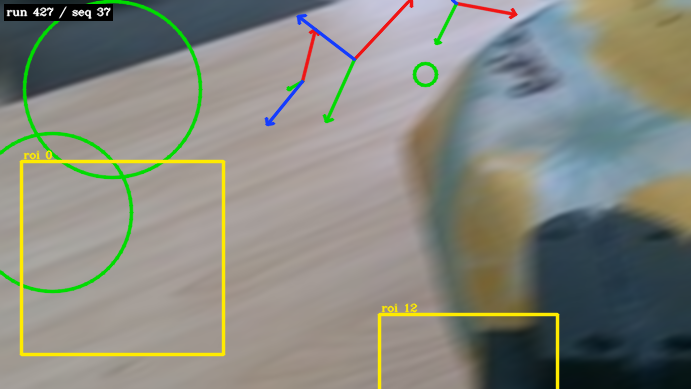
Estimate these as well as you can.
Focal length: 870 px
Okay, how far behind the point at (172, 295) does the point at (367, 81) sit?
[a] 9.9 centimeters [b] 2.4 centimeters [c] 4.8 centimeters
[a]
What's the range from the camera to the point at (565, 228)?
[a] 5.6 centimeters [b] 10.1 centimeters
[b]
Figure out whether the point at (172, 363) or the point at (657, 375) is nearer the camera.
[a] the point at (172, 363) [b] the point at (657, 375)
[b]
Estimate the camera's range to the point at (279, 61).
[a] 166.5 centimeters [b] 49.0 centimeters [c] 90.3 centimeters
[b]
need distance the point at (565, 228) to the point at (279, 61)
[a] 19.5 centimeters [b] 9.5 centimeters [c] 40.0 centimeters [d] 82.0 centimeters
[c]
